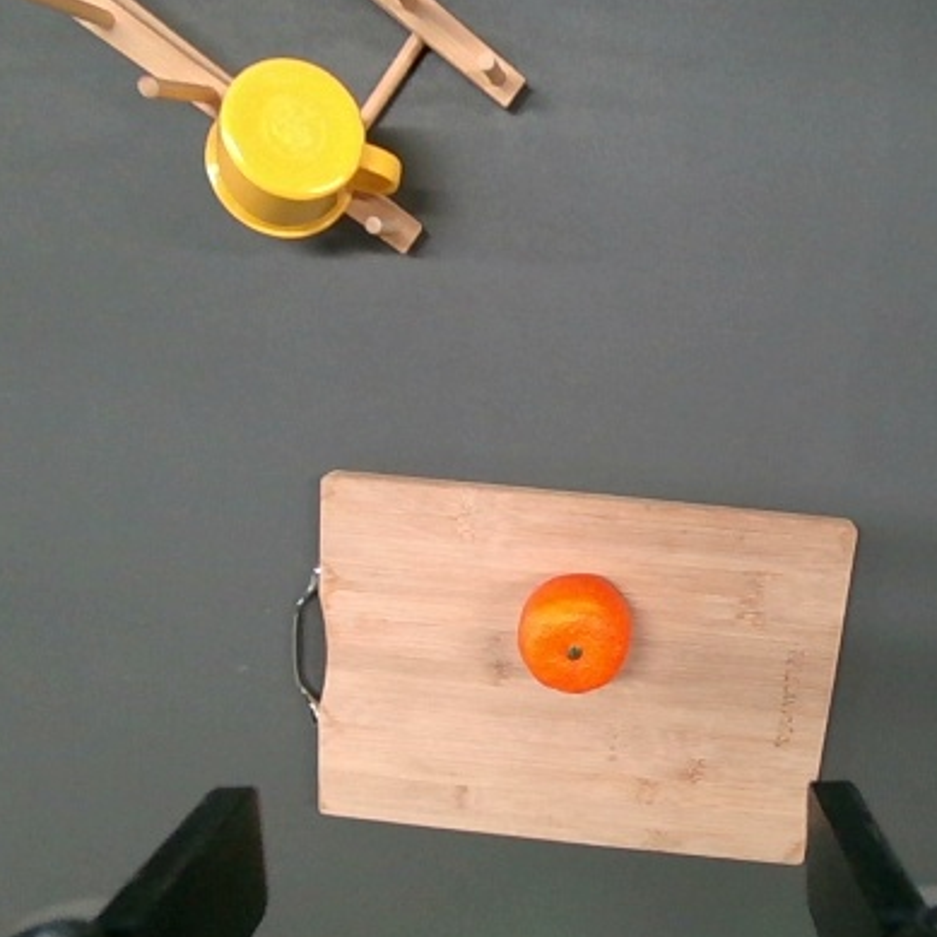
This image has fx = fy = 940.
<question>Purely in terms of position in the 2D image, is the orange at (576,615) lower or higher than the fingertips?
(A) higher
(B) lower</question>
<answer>A</answer>
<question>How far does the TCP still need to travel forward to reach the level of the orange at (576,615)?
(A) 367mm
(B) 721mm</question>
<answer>A</answer>
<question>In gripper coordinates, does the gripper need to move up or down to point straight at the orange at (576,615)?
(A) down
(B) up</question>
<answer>A</answer>
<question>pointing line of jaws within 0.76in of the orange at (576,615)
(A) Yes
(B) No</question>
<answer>B</answer>
